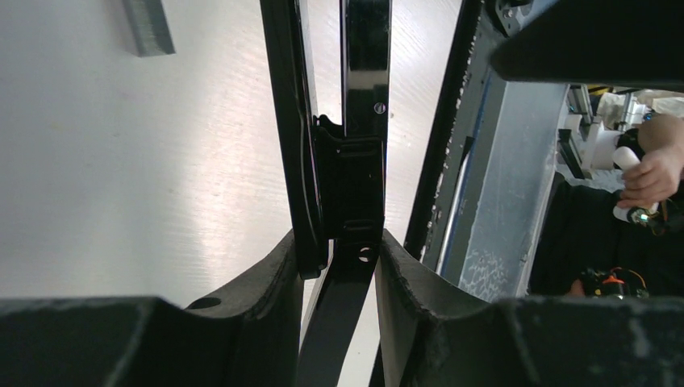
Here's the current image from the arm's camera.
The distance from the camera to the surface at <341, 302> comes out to 13 cm.
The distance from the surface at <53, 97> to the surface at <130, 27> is 4 cm.
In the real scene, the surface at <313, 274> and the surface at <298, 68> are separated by 7 cm, point to point.
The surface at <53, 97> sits 13 cm from the camera.
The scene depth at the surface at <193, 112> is 17 cm.
